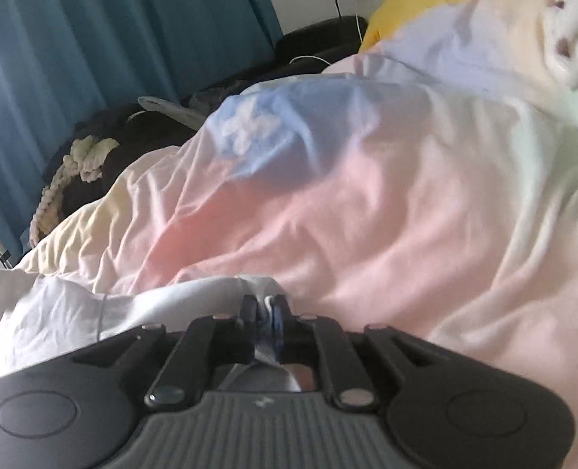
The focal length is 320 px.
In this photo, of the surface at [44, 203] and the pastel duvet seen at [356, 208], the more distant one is the surface at [44, 203].
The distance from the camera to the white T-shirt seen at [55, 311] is 0.165 m.
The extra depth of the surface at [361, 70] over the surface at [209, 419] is 0.377 m.
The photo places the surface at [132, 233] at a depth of 0.276 m.
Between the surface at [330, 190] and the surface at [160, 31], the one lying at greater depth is the surface at [160, 31].
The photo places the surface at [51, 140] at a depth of 1.075 m.
